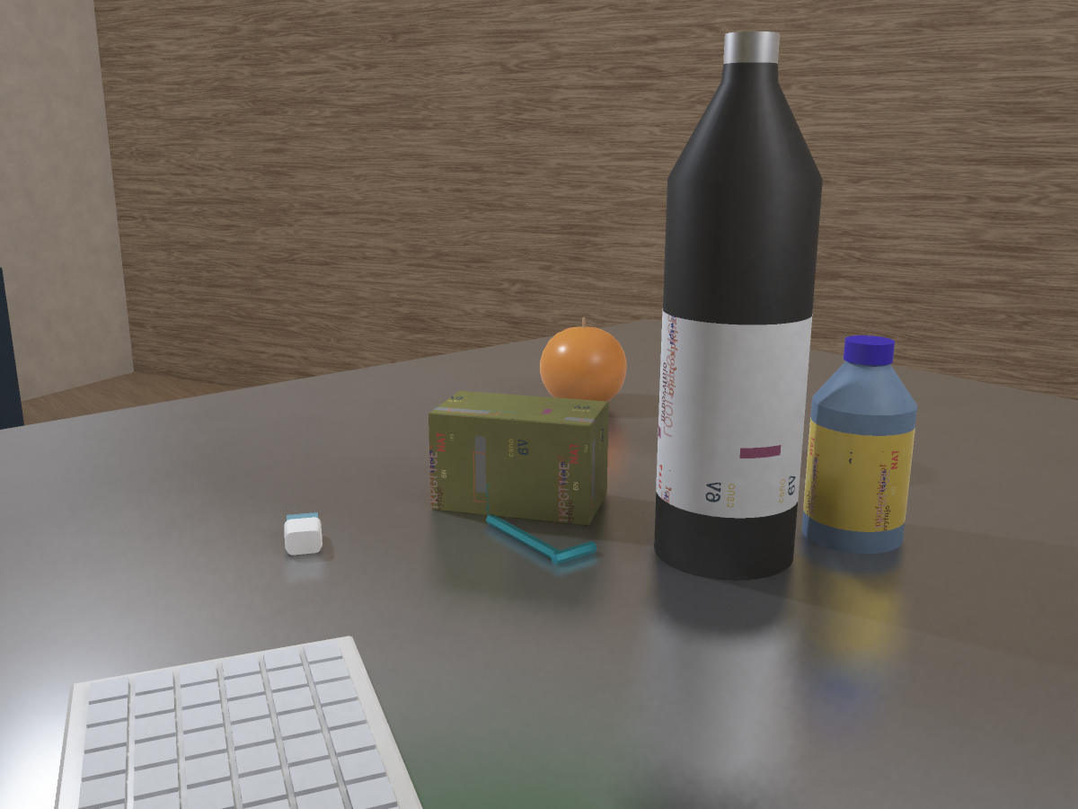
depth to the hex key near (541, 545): 626 mm
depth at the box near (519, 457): 672 mm
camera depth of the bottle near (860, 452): 613 mm
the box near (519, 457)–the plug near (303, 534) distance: 151 mm
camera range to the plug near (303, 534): 621 mm
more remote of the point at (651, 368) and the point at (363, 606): The point at (651, 368)
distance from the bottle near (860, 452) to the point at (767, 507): 77 mm
